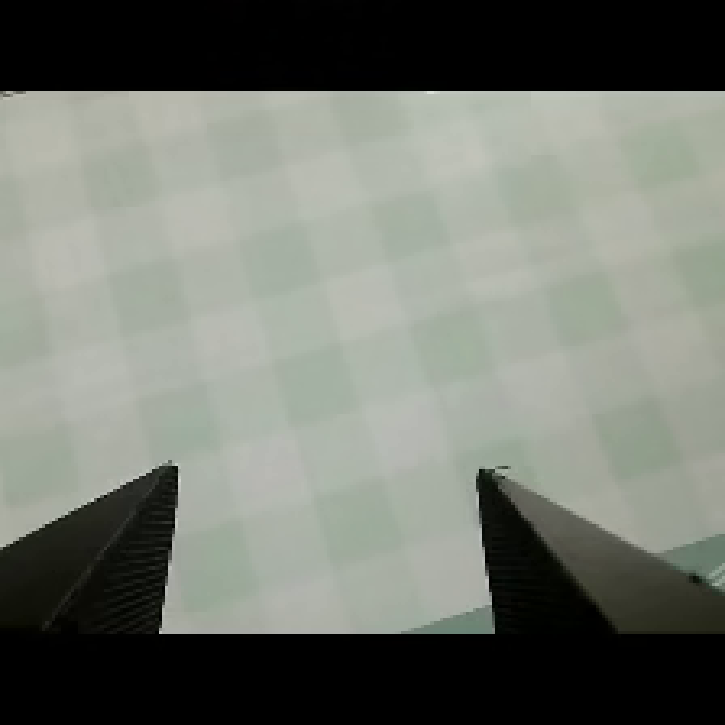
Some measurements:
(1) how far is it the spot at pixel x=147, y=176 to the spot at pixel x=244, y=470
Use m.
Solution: They're about 0.185 metres apart.
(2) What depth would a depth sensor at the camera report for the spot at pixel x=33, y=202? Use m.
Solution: Its depth is about 0.454 metres.
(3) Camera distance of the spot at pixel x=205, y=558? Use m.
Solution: Estimated at 0.402 metres.
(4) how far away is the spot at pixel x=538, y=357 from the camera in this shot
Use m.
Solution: 0.426 metres or so.
